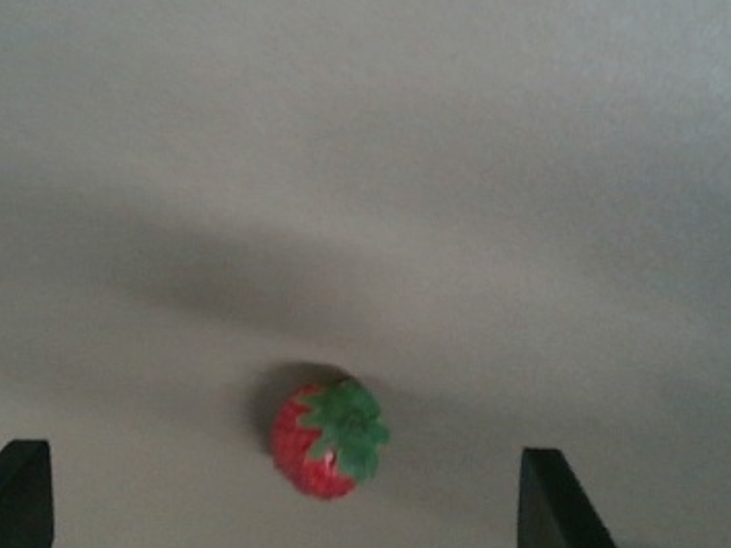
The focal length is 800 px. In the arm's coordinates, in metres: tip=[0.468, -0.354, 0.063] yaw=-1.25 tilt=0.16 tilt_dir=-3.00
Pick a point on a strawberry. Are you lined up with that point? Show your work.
Strawberry: at (327, 429)
Spot straight below the gripper: (307, 350)
Offset right in the image: about 0.006 m
Offset up in the image: about -0.017 m
Image right, in the arm's axes = (cos(yaw), sin(yaw)) = (cos(-1.25), sin(-1.25)) = (0.315, -0.949)
Image up, in the arm's axes = (-sin(yaw), cos(yaw)) = (0.949, 0.315)
Move = offset right * image right + offset up * image up = 0.006 * (0.315, -0.949) + (-0.017) * (0.949, 0.315) = (-0.014, -0.011) m
New position = tip + move = (0.468, -0.354) + (-0.014, -0.011) = (0.454, -0.365) m
Length of the move = sqrt((-0.014)^2 + (-0.011)^2) = 0.018 m
Lined up (within 0.02 m)? 0.018 < 0.02, so yes
